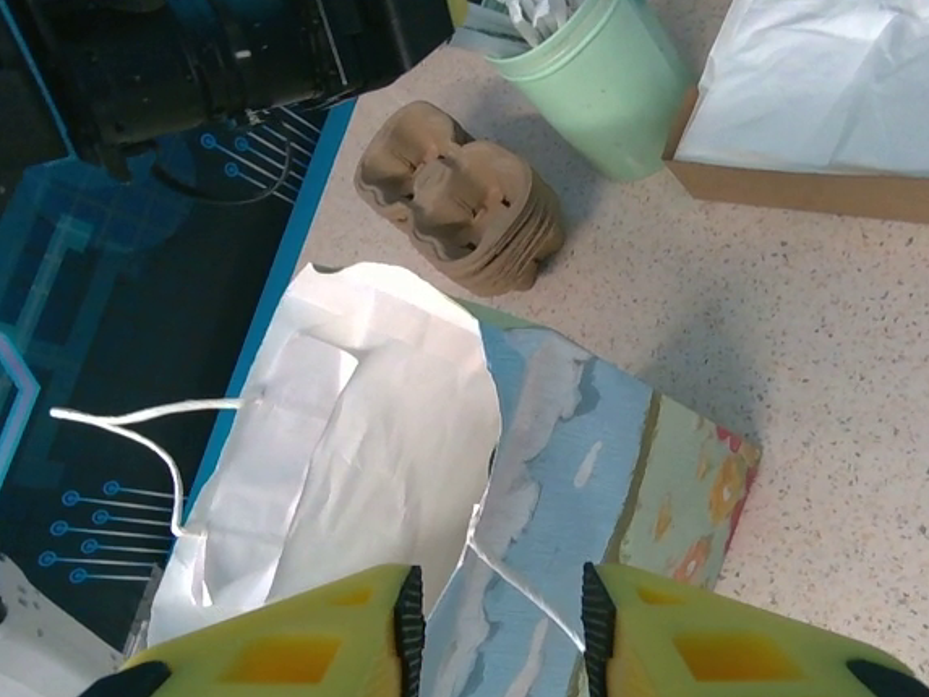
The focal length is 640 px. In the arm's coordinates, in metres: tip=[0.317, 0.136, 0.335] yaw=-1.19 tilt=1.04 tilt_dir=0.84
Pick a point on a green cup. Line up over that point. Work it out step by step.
Green cup: at (595, 76)
Where the gripper would land: (878, 623)
Offset right in the image ≈ -0.073 m
Offset up in the image ≈ 0.335 m
Image right, in the arm's axes = (cos(yaw), sin(yaw)) = (cos(-1.19), sin(-1.19)) = (0.372, -0.928)
Image up, in the arm's axes = (-sin(yaw), cos(yaw)) = (0.928, 0.372)
Move = offset right * image right + offset up * image up = -0.073 * (0.372, -0.928) + 0.335 * (0.928, 0.372) = (0.284, 0.192) m
New position = tip + move = (0.317, 0.136) + (0.284, 0.192) = (0.601, 0.328) m
Length of the move = sqrt(0.284^2 + 0.192^2) = 0.343 m
Lined up to begin with (within 0.02 m)? 0.343 >= 0.02, so no
